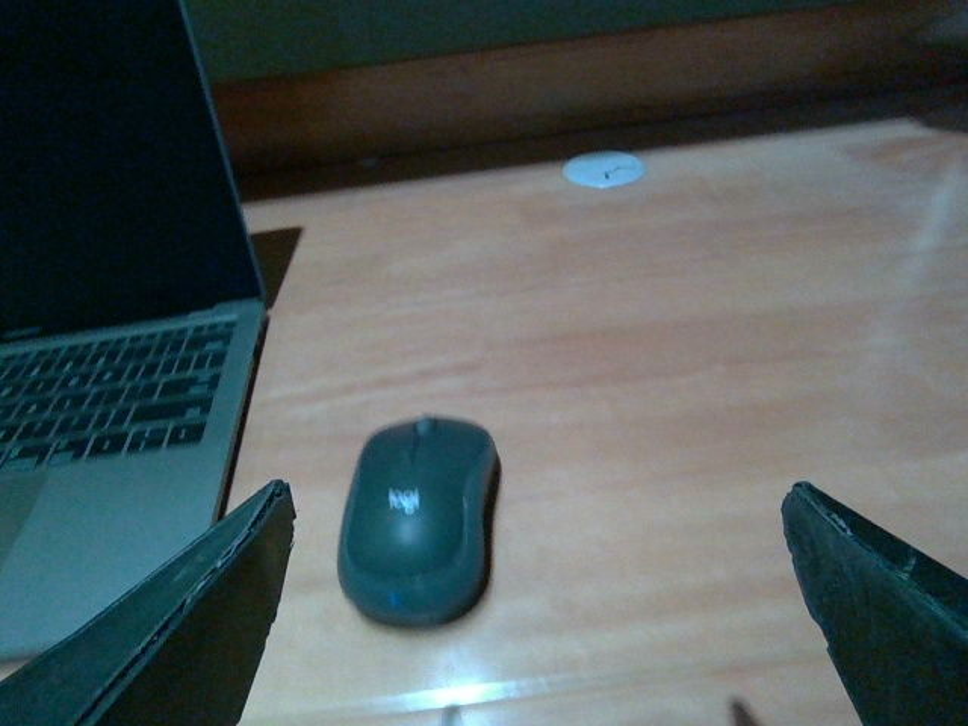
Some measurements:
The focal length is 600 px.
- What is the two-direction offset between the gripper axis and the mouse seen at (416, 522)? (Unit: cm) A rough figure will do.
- 3 cm left, 9 cm down
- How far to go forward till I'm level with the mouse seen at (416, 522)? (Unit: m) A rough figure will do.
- 0.09 m
